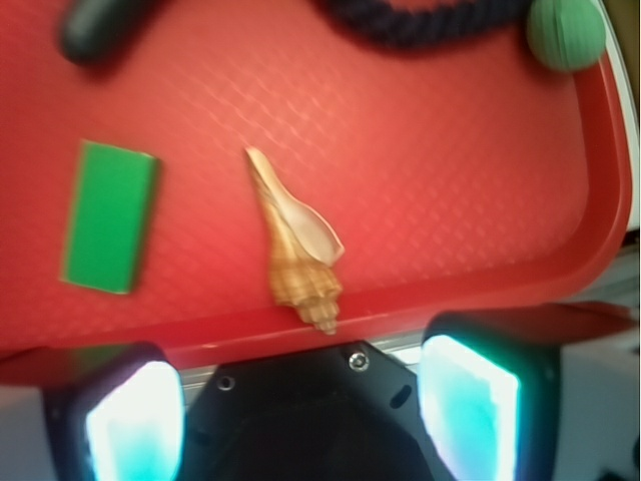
Query: What's the range from the camera to the point at (504, 93)?
Result: 14.8 cm
Query: Compute the depth of the point at (228, 243) in camera coordinates.
Result: 14.5 cm
Query: Depth reading at the point at (64, 162)?
Result: 13.6 cm
Query: From where this photo was taken, how far away is the point at (523, 266)?
Result: 15.5 cm
Query: Work out how far the point at (523, 266) is from the point at (54, 268).
Result: 21.8 cm
Query: How far is the point at (54, 268) from me, looking through this camera?
Result: 14.0 cm
Query: Could you work out the distance between the point at (216, 156) and the point at (64, 162)?
Result: 6.6 cm
